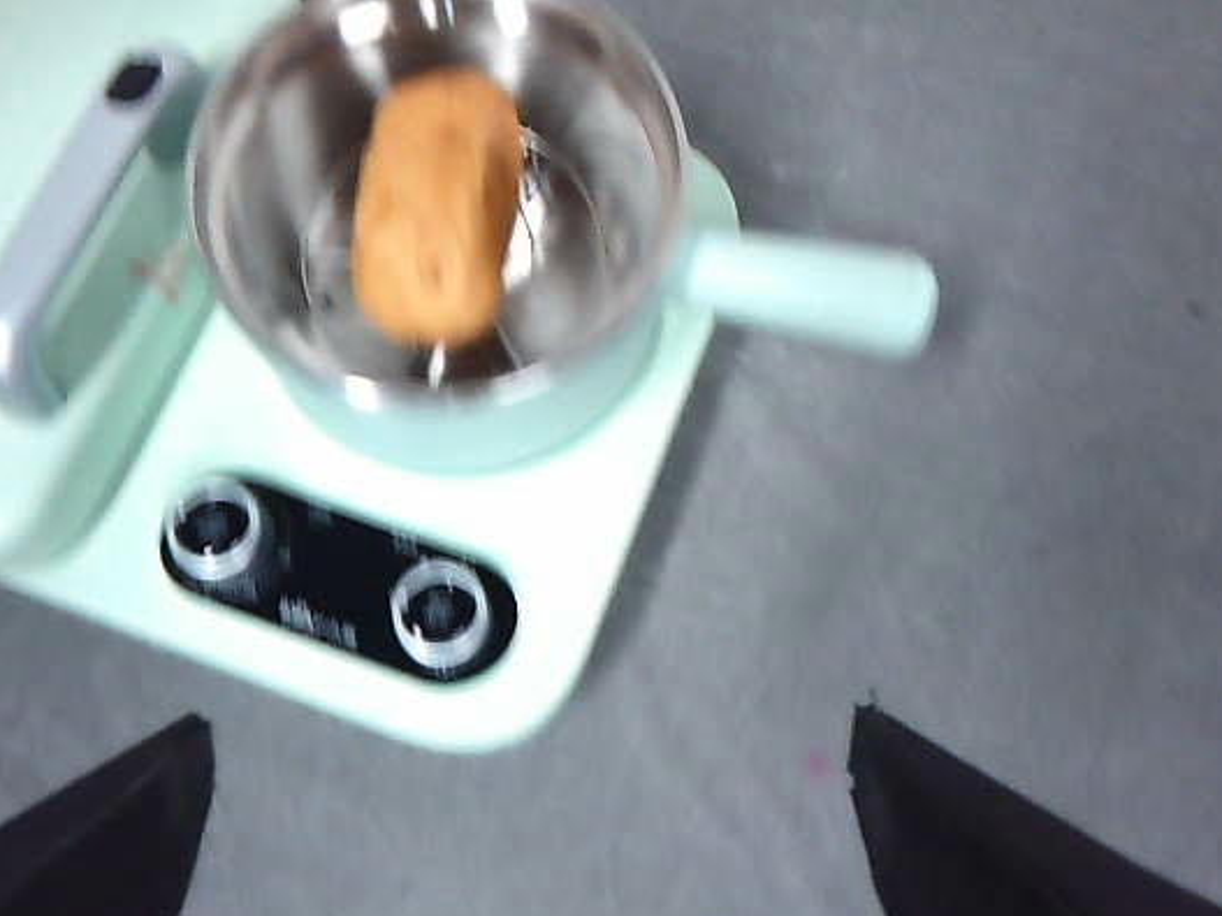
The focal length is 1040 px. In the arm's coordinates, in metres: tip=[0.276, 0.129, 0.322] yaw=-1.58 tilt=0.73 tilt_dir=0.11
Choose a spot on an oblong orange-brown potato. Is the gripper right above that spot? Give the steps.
Oblong orange-brown potato: pixel (444, 156)
Going straight down, the gripper lands at: (600, 842)
Offset right in the picture ≈ -0.042 m
Offset up in the picture ≈ 0.192 m
Picture right, in the arm's axes = (cos(yaw), sin(yaw)) = (cos(-1.58), sin(-1.58)) = (-0.009, -1.000)
Picture up, in the arm's axes = (-sin(yaw), cos(yaw)) = (1.000, -0.009)
Move = offset right * picture right + offset up * picture up = -0.042 * (-0.009, -1.000) + 0.192 * (1.000, -0.009) = (0.192, 0.040) m
Goal = tip + move = (0.276, 0.129) + (0.192, 0.040) = (0.468, 0.169) m
Distance to move = sqrt(0.192^2 + 0.040^2) = 0.196 m
Lined up (within 0.02 m)? 0.196 >= 0.02, so no
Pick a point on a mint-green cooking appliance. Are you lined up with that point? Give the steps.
Mint-green cooking appliance: pixel (15, 369)
Going straight down, the gripper lands at: (600, 842)
Offset right in the picture ≈ -0.182 m
Offset up in the picture ≈ 0.136 m
Picture right, in the arm's axes = (cos(yaw), sin(yaw)) = (cos(-1.58), sin(-1.58)) = (-0.009, -1.000)
Picture up, in the arm's axes = (-sin(yaw), cos(yaw)) = (1.000, -0.009)
Move = offset right * picture right + offset up * picture up = -0.182 * (-0.009, -1.000) + 0.136 * (1.000, -0.009) = (0.138, 0.181) m
Goal = tip + move = (0.276, 0.129) + (0.138, 0.181) = (0.414, 0.310) m
Distance to move = sqrt(0.138^2 + 0.181^2) = 0.228 m
Lined up (within 0.02 m)? 0.228 >= 0.02, so no
